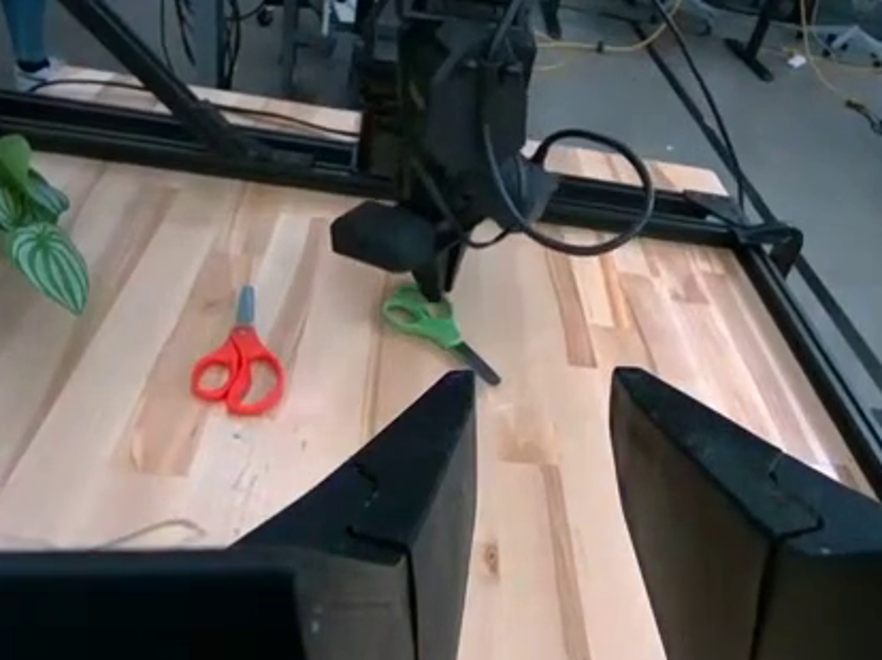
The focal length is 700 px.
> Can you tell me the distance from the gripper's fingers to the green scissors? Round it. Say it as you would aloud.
Forty-two centimetres.
